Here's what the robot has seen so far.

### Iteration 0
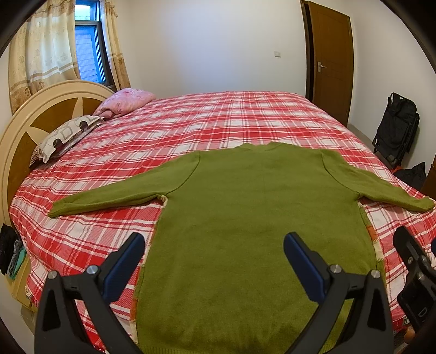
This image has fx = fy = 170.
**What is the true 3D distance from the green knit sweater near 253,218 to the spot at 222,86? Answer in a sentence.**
The direct distance between the green knit sweater near 253,218 and the spot at 222,86 works out to 226.7 cm.

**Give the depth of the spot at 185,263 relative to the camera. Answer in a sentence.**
The spot at 185,263 has a depth from the camera of 22.7 cm.

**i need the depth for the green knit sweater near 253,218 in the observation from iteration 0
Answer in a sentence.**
The green knit sweater near 253,218 in the observation from iteration 0 appears at a camera distance of 27.6 cm.

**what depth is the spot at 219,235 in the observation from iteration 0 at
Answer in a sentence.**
The camera is separated from the spot at 219,235 in the observation from iteration 0 by 25.8 cm.


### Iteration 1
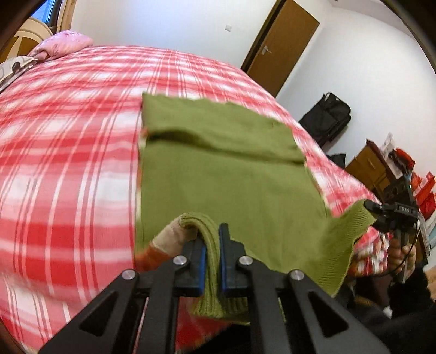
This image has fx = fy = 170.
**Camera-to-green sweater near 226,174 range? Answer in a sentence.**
The green sweater near 226,174 lies at roughly 27.6 cm from the camera.

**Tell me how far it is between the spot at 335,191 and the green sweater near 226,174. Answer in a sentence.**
The straight-line distance between the spot at 335,191 and the green sweater near 226,174 is 38.1 cm.

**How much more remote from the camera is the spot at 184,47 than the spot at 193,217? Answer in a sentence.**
The range offset of the spot at 184,47 beyond the spot at 193,217 is 152.6 cm.


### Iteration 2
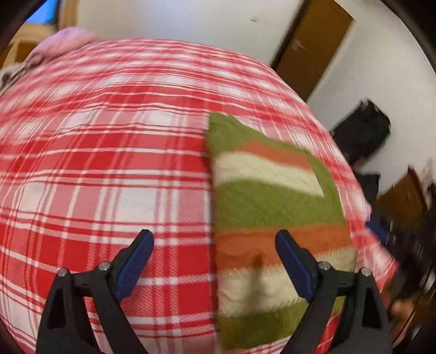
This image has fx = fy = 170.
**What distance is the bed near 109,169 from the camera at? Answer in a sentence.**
The distance from the camera to the bed near 109,169 comes out to 18.7 cm.


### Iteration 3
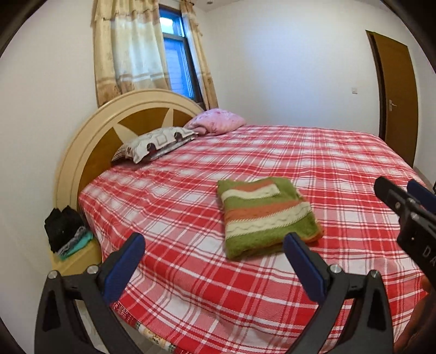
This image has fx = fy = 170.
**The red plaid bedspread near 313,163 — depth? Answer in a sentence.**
The z-distance from the camera to the red plaid bedspread near 313,163 is 62.8 cm.

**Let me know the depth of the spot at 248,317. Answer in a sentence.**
The distance from the camera to the spot at 248,317 is 19.9 cm.

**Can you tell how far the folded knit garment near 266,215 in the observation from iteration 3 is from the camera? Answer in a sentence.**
Along the camera's viewing axis, the folded knit garment near 266,215 in the observation from iteration 3 is 35.8 cm out.

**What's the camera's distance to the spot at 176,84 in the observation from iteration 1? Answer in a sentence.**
The image puts the spot at 176,84 in the observation from iteration 1 at a depth of 47.6 cm.


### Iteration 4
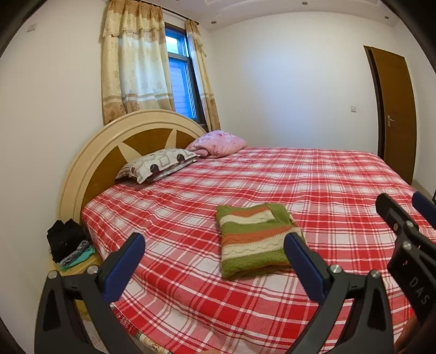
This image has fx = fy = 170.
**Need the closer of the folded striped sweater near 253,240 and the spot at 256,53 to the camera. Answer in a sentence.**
Depth-wise, of the folded striped sweater near 253,240 and the spot at 256,53, the nearer is the folded striped sweater near 253,240.

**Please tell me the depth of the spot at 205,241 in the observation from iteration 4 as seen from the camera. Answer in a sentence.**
The spot at 205,241 in the observation from iteration 4 appears at a camera distance of 46.4 cm.

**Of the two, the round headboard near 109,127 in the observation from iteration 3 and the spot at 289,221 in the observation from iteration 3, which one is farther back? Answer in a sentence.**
Out of the round headboard near 109,127 in the observation from iteration 3 and the spot at 289,221 in the observation from iteration 3, the one further from the camera is the round headboard near 109,127 in the observation from iteration 3.

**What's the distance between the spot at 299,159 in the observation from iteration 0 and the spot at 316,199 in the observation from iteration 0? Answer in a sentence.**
The spot at 299,159 in the observation from iteration 0 and the spot at 316,199 in the observation from iteration 0 are 14.3 cm apart.

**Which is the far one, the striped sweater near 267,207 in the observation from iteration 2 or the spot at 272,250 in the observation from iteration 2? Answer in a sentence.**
Between the striped sweater near 267,207 in the observation from iteration 2 and the spot at 272,250 in the observation from iteration 2, the one lying at greater depth is the striped sweater near 267,207 in the observation from iteration 2.

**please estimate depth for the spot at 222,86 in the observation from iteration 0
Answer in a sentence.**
Measured from the camera, the spot at 222,86 in the observation from iteration 0 is 203.0 cm away.

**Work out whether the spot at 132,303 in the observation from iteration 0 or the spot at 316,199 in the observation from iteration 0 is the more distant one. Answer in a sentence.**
Given the spot at 132,303 in the observation from iteration 0 and the spot at 316,199 in the observation from iteration 0, the farther one from the lens is the spot at 316,199 in the observation from iteration 0.

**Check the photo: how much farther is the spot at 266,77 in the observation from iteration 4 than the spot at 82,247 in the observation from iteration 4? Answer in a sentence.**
The spot at 266,77 in the observation from iteration 4 is farther from the camera than the spot at 82,247 in the observation from iteration 4 by 133.4 cm.

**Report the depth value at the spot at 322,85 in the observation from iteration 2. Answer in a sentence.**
The depth of the spot at 322,85 in the observation from iteration 2 is 185.2 cm.

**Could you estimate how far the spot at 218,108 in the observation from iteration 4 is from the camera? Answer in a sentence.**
The spot at 218,108 in the observation from iteration 4 is at a depth of 233.7 cm.

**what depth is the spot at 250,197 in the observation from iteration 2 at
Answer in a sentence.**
The spot at 250,197 in the observation from iteration 2 lies at roughly 16.4 cm from the camera.

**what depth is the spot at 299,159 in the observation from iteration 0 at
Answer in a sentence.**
The image puts the spot at 299,159 in the observation from iteration 0 at a depth of 38.5 cm.

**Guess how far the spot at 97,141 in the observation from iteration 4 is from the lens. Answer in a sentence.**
The image puts the spot at 97,141 in the observation from iteration 4 at a depth of 99.8 cm.

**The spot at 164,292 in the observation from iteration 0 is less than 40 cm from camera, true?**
yes

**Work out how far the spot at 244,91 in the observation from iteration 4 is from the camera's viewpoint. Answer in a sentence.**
The image puts the spot at 244,91 in the observation from iteration 4 at a depth of 223.9 cm.

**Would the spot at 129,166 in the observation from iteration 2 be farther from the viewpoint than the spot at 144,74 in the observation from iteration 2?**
no

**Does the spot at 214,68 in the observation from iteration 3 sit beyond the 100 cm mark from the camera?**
yes

